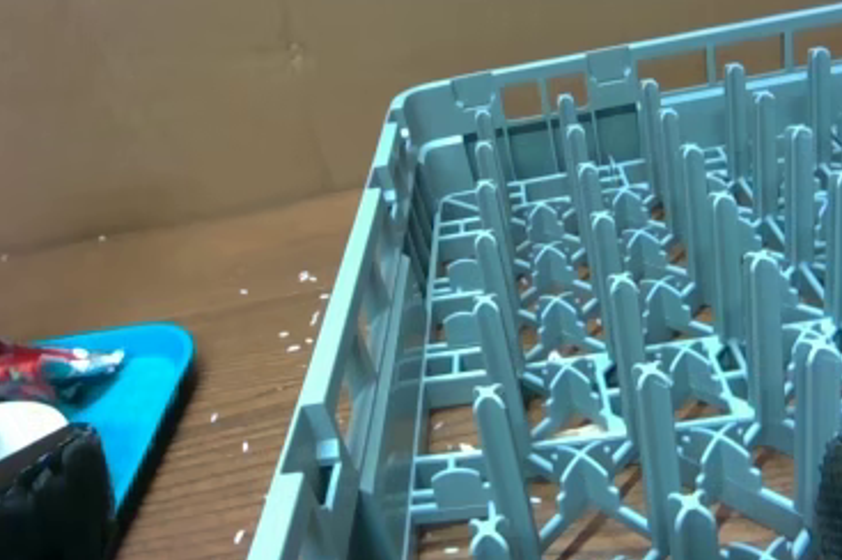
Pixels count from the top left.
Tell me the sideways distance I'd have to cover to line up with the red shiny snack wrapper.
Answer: Left: 26.3 cm
